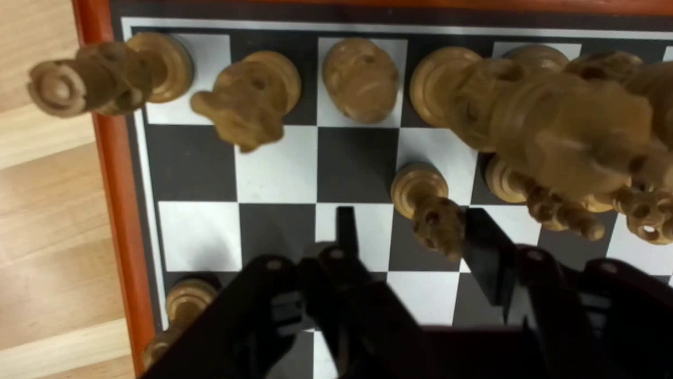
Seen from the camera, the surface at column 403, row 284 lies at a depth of 22 centimeters.
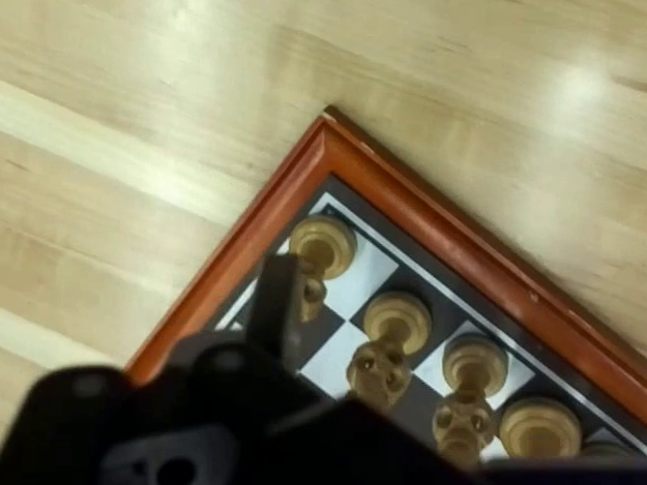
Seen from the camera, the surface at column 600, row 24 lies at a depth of 29 centimeters.
